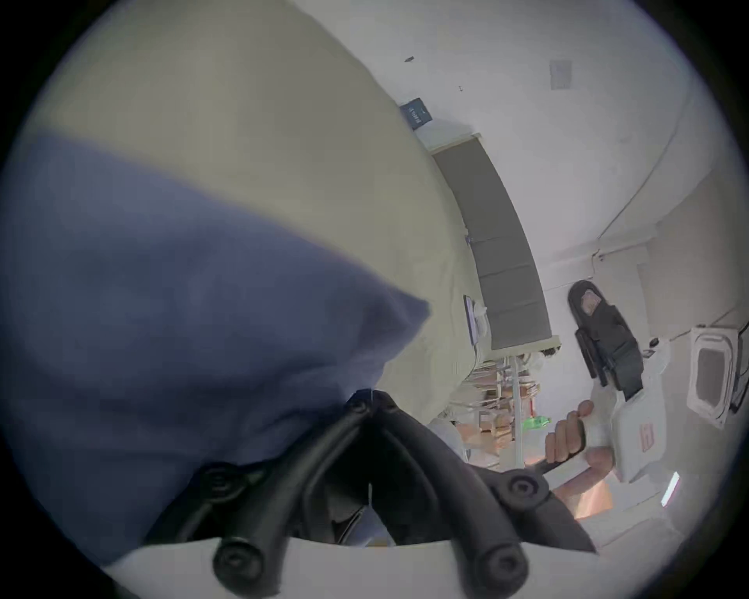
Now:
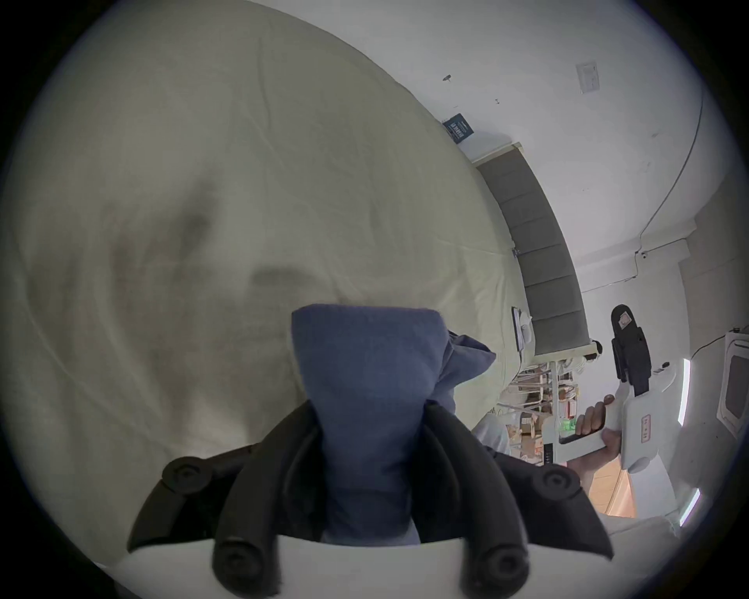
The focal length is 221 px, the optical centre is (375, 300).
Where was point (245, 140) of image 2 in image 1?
out of view
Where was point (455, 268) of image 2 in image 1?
[383, 224]
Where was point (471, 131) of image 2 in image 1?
[429, 118]
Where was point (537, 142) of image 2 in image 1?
[499, 135]
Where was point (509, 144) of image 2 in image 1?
[469, 134]
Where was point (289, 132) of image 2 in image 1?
out of view
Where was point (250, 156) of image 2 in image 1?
out of view
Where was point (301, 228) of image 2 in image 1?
[126, 120]
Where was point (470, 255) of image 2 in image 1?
[409, 220]
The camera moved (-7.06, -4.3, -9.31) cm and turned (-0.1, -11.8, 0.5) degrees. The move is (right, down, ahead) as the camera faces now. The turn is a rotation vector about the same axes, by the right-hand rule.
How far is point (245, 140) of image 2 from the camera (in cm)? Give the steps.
Same point in image 1: out of view, so can't triangulate
Depth: about 12.3 cm
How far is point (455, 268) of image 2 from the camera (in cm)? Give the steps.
Same point in image 1: (383, 224)
Lens distortion: small
Corrected for the turn = (383, 224) rotated by (0.1, 11.8, -0.5) degrees = (429, 221)
Shift in y = 221 - 268 = -47 px
Pixels from centre = 221 - 300 = -79 px
Depth = (focal length * move down - pixels from centre * move ahead) / shift = (221 * (-4.3) - (-79) * (-9.31)) / (-47) = (-950.3 - 735.49) / (-47) = -1685.79 / (-47) = 35.9 cm
